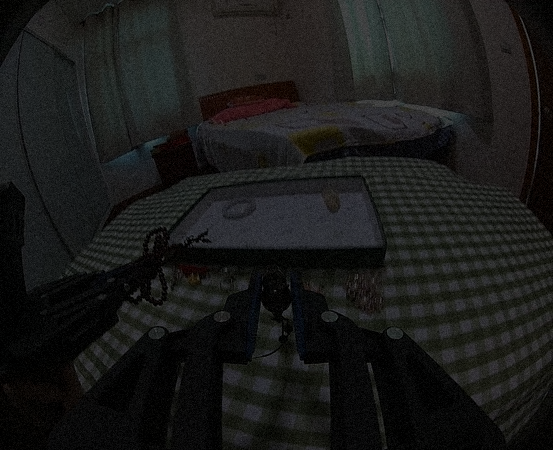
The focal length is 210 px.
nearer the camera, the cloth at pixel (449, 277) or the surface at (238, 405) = The surface at (238, 405)
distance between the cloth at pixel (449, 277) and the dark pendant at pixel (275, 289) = 9.0 in
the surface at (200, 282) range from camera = 10.6 in
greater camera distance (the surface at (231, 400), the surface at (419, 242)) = The surface at (419, 242)
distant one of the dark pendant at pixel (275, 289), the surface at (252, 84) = The surface at (252, 84)
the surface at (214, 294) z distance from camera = 9.8 in
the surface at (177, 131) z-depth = 78.8 in
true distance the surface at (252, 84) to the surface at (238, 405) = 119.2 in
